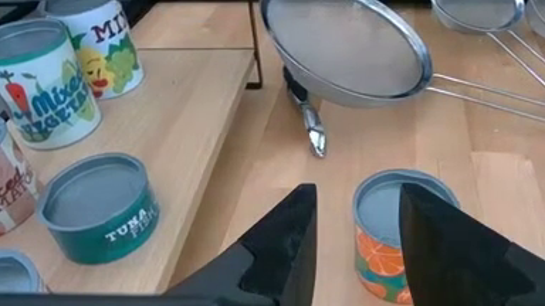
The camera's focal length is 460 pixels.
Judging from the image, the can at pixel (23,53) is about 9.9 cm long.
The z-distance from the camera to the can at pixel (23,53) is 32.6 cm.
